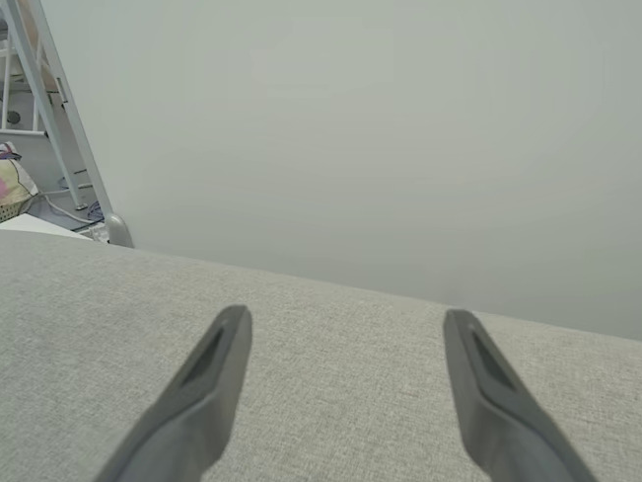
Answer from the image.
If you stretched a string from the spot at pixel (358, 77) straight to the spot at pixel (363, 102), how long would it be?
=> Roughly 0.025 m.
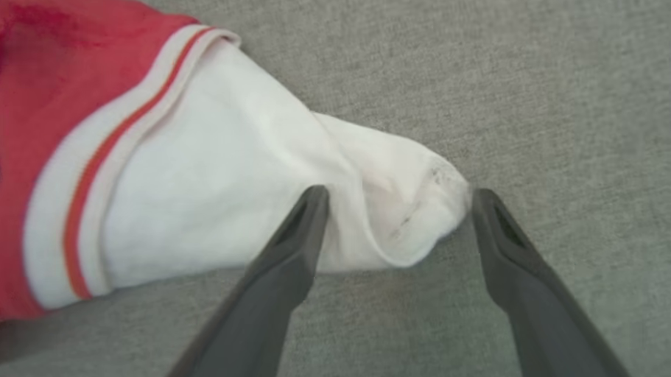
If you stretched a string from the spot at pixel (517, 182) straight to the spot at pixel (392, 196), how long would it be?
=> Roughly 0.037 m.
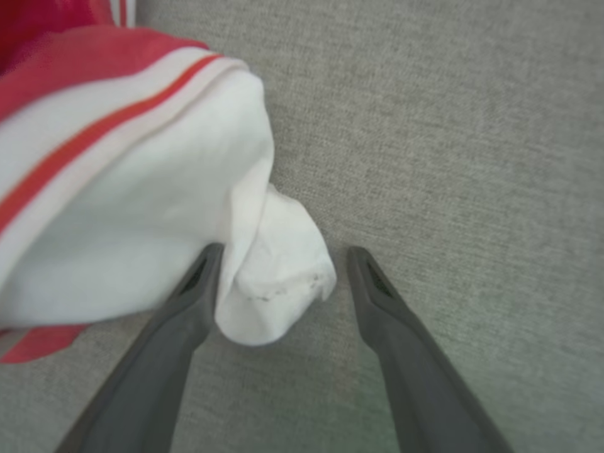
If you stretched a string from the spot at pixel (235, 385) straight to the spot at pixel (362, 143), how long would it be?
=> Roughly 0.087 m.
